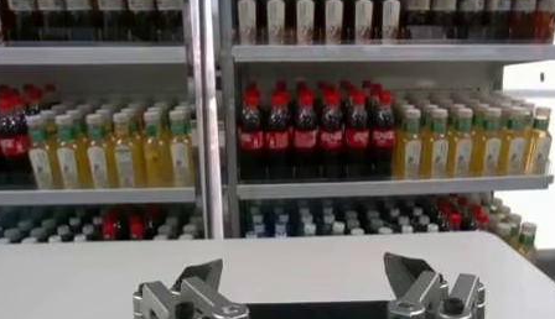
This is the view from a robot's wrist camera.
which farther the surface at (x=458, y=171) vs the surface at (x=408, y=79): The surface at (x=408, y=79)
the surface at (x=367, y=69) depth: 1.38 meters
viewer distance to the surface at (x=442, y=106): 1.14 meters
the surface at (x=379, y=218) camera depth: 1.25 meters
